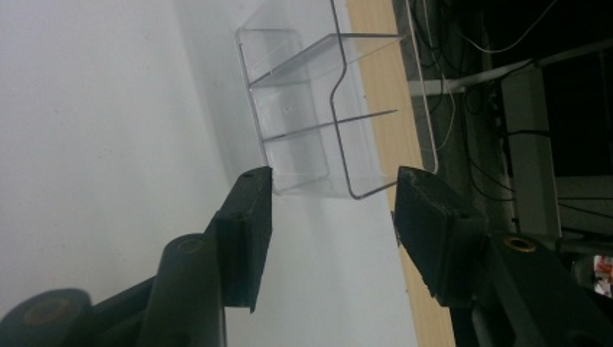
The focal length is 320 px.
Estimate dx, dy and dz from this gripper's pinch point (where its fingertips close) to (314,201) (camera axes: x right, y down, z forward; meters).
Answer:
(-0.002, 0.017, 0.148)

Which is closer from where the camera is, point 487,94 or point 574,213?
point 574,213

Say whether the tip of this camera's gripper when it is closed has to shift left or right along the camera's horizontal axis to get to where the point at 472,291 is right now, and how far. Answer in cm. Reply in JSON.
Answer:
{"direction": "right", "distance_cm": 3.1}

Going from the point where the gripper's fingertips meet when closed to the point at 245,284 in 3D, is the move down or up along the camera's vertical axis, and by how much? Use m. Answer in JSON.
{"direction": "down", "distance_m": 0.020}

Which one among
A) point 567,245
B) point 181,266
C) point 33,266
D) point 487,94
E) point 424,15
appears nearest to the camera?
point 181,266

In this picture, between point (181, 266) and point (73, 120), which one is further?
point (73, 120)

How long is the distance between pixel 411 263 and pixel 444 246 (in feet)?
1.025

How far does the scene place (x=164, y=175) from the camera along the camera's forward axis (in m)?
0.196

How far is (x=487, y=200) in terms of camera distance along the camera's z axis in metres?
1.716

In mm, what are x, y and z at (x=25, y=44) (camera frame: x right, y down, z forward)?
(-143, -66, 159)

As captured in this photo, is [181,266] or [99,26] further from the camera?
[99,26]

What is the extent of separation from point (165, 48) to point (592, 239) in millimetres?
2023

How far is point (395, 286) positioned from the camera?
0.313 m

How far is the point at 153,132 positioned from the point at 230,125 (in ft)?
0.165

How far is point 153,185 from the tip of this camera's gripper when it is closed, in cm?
13.0

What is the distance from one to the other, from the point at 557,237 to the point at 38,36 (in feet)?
5.398

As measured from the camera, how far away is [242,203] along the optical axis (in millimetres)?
79

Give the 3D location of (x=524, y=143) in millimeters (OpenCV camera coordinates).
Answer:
(900, -120, 1287)

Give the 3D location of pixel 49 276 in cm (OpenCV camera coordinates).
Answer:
(-13.3, 5.4, 16.3)

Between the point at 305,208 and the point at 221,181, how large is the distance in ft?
0.240

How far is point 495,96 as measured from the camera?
1718 millimetres

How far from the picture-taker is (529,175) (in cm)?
130.6

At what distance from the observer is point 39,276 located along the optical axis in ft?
0.526

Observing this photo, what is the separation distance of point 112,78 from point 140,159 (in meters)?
0.049

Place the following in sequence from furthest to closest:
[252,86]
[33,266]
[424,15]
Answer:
[424,15] → [252,86] → [33,266]

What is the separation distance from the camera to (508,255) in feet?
0.210

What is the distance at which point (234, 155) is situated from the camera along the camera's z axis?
22.3 centimetres
